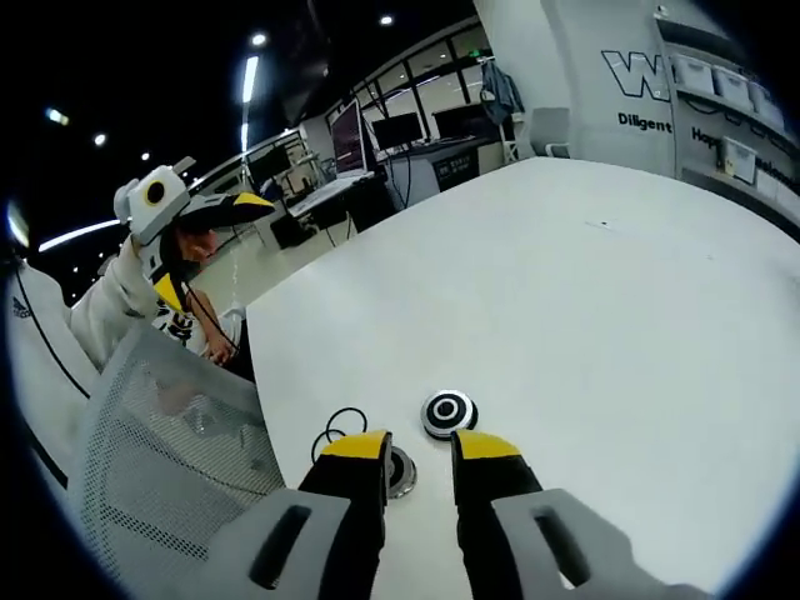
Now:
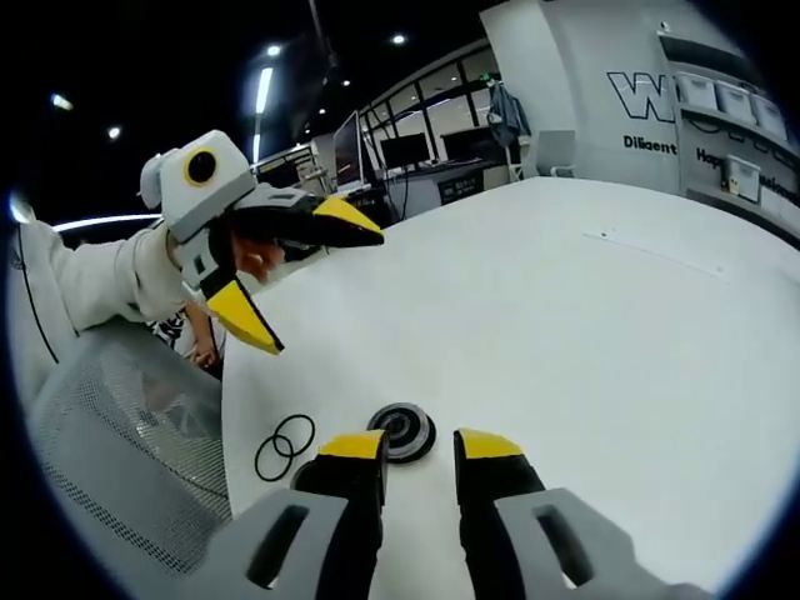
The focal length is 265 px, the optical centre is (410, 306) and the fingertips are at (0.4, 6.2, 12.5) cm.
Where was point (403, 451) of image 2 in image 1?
[449, 432]
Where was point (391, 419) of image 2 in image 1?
[441, 403]
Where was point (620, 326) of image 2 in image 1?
[619, 315]
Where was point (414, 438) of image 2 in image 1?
[461, 419]
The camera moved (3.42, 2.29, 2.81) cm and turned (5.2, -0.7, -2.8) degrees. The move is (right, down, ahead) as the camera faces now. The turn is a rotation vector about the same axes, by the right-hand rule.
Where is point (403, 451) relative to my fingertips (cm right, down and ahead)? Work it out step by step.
In image 1: (449, 432)
Lens distortion: too large to triangulate
Depth ≈ 14.3 cm
Right of the camera ≈ -0.5 cm
Down from the camera ≈ 8.8 cm
Offset = (right, down, depth) - fingertips = (-0.5, 8.8, 14.3) - (0.4, 6.2, 12.5) = (-0.9, 2.6, 1.8) cm
Between the fingers? no
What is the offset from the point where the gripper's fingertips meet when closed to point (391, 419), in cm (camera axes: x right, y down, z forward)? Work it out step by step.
In image 1: (441, 403)
Lens distortion: small
Corrected for the turn = (441, 403) rotated by (-5.2, 0.7, 2.8) degrees = (440, 433)
Parallax in x = 440 - 391 = 49 px
Pixels from centre = 440 - 410 = 30 px
Depth = (focal length × move right - pixels from centre × move ahead) / parallax = (265 × 3.42 - 30 × 2.81) / 49 = (906.3 - 84.3) / 49 = 822 / 49 = 16.8 cm
Right of the camera ≈ -1.3 cm
Down from the camera ≈ 7.6 cm
Offset = (right, down, depth) - fingertips = (-1.3, 7.6, 16.8) - (0.4, 6.2, 12.5) = (-1.7, 1.4, 4.3) cm
Between the fingers? no
